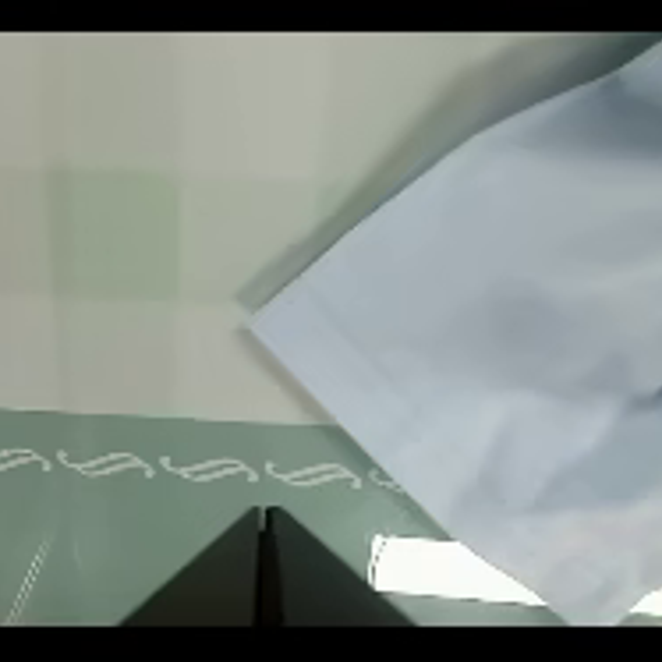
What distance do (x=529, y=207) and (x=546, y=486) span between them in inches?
4.17

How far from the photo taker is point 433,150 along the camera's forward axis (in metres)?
0.263

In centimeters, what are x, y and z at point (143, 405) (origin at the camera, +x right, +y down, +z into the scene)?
(-6.8, 2.7, 28.7)

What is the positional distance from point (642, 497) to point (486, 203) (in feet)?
0.417

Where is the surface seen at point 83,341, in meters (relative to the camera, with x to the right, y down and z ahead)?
(-0.086, 0.004, 0.277)

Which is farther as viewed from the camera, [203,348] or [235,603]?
[203,348]

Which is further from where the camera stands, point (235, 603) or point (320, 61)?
point (320, 61)

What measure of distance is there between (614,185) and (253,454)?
15.2 cm

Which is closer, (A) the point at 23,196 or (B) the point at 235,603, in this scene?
(B) the point at 235,603

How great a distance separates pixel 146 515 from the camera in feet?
0.997

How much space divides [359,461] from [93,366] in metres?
0.104

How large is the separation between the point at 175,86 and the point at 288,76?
35 mm

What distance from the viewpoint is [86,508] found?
0.300 meters

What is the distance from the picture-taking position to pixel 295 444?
11.72 inches

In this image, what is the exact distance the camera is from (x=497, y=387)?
11.72 inches

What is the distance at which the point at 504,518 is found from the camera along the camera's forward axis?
31.2 cm

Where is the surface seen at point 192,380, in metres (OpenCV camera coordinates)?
(-0.049, 0.018, 0.286)

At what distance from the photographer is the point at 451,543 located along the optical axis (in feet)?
1.052

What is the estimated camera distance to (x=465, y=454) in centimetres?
30.2

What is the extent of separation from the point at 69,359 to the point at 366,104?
13.2cm

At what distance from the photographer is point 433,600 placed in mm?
329
